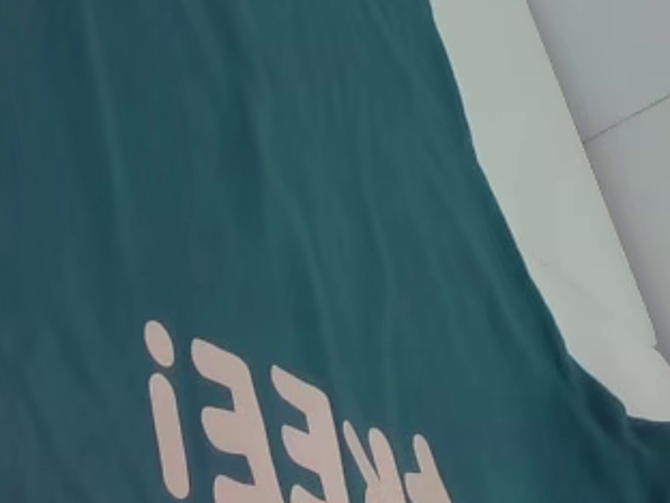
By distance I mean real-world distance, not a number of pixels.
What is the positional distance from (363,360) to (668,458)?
0.244 metres

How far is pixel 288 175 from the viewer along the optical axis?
1.591ft

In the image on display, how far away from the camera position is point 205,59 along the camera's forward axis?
1.532 feet

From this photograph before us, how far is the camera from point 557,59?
106.7 cm

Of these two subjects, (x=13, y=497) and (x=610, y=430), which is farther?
(x=610, y=430)

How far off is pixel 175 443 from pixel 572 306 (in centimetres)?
45.8

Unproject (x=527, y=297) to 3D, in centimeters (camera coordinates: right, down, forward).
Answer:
(9.9, 2.4, 67.2)

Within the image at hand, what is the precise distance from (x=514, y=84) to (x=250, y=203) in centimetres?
49.6

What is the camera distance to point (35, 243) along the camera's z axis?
32.9 centimetres

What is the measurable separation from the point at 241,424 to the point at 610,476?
30.4 cm

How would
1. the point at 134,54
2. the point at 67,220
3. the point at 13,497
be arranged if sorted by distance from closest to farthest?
the point at 13,497 → the point at 67,220 → the point at 134,54

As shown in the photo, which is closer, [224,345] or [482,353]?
[224,345]

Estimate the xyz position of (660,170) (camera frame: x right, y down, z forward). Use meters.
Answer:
(0.249, -0.061, 0.990)

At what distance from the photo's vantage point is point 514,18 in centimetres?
101.7

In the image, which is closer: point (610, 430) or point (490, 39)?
point (610, 430)

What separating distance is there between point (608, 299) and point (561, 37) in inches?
11.63

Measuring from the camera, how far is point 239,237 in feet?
1.404

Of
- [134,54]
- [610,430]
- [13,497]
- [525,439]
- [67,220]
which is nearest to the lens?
[13,497]

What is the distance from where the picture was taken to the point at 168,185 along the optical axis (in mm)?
402

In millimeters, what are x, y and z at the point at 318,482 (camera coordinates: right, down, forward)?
(-5, 70, 403)

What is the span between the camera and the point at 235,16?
510 mm

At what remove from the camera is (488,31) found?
0.908 metres

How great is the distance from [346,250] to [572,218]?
1.332 feet
